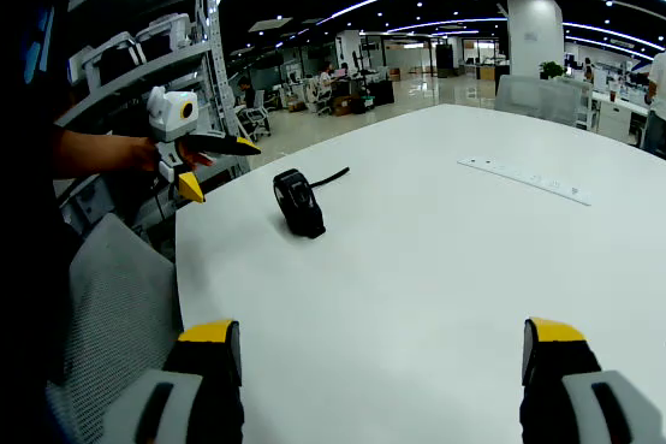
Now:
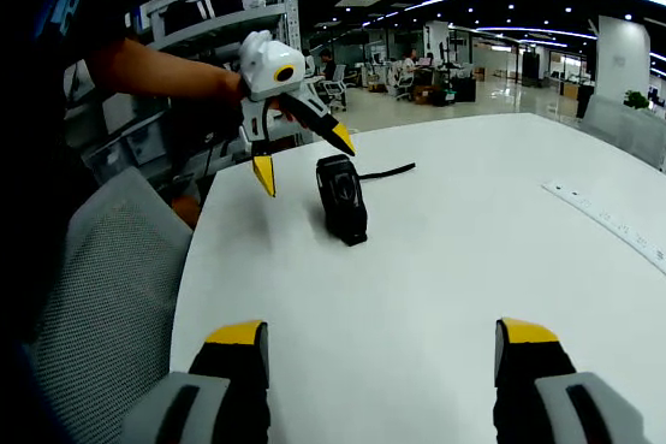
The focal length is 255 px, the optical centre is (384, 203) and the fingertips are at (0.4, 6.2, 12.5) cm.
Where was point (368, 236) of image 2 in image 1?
[326, 229]
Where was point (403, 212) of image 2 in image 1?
[350, 211]
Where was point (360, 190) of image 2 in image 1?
[312, 193]
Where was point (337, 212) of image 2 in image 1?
[297, 214]
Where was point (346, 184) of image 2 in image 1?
[302, 190]
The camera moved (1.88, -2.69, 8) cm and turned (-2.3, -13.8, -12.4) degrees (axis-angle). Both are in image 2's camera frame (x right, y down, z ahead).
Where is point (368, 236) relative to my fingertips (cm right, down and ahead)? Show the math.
Match in image 1: (326, 229)
Lens distortion: small
With the camera's turn undone = (326, 229) rotated by (2.3, 13.8, 12.4) degrees = (385, 212)
Disparity in y = 212 - 236 = -24 px
Pixels from centre = 212 - 203 = 9 px
Depth = (focal length * move down - pixels from centre * move ahead) / disparity = (255 * (-2.69) - 9 * 8) / (-24) = (-685.95 - 72) / (-24) = -757.95 / (-24) = 31.6 cm
Right of the camera = (x - centre x) * depth / focal length = (368 - 384) * 31.6 / 255 = -2.0 cm
Down from the camera = (y - centre y) * depth / focal length = (236 - 203) * 31.6 / 255 = 4.1 cm
Offset = (right, down, depth) - fingertips = (-2.0, 4.1, 31.6) - (0.4, 6.2, 12.5) = (-2.4, -2.1, 19.1) cm
Between the fingers? no
